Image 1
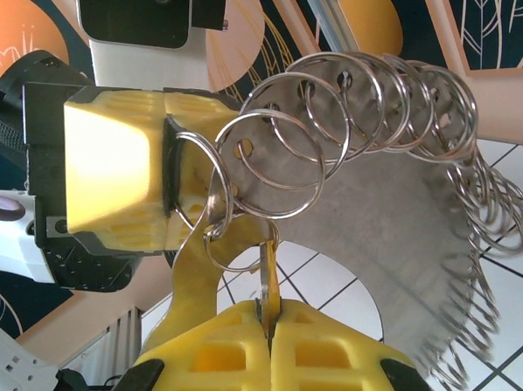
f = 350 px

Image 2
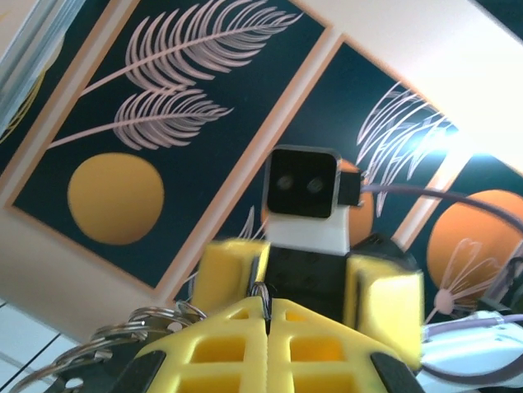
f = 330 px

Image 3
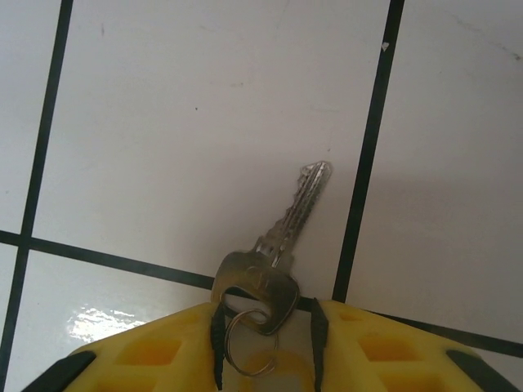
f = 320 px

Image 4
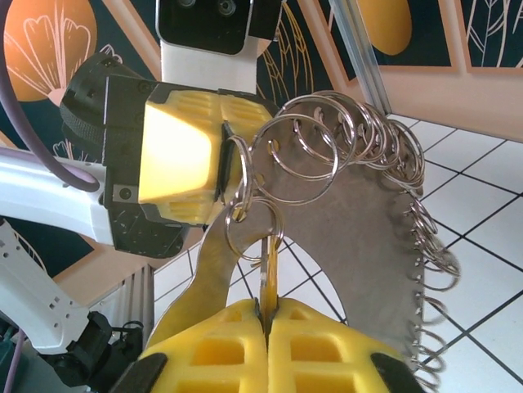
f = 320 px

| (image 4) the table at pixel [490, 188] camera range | 47.4 cm |
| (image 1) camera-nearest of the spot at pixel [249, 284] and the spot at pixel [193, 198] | the spot at pixel [193, 198] |
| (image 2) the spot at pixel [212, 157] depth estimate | 62.6 cm |
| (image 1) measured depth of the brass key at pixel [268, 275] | 8.6 cm |
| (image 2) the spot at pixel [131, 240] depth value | 62.9 cm |
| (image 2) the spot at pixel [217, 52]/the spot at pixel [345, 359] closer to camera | the spot at pixel [345, 359] |
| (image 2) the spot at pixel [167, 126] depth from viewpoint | 61.3 cm |
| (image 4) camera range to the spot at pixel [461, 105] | 60.7 cm |
